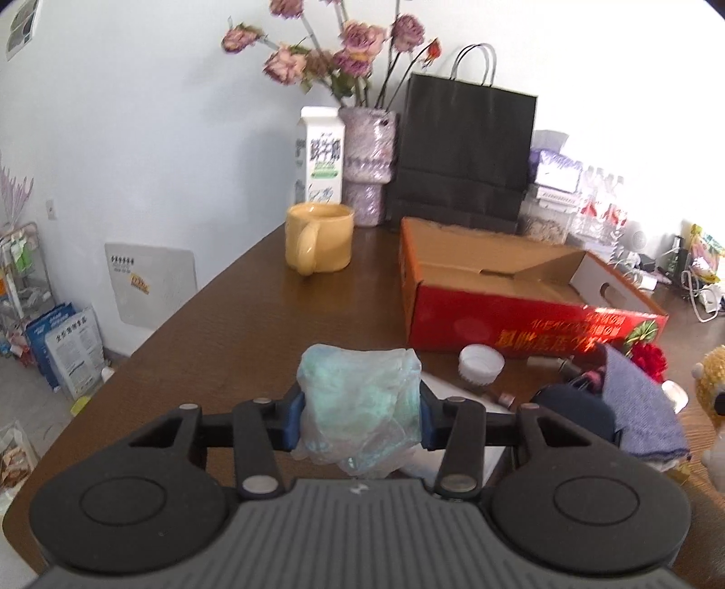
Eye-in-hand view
Input: gripper aperture needed for the yellow mug?
Output: Roughly 0.094 meters
Input: Length of the straight line joining the yellow mug @ (320, 245) and the white lid @ (481, 365)?
Output: Roughly 0.256 meters
Input: Estimate depth: the yellow mug.
Output: Roughly 0.435 meters
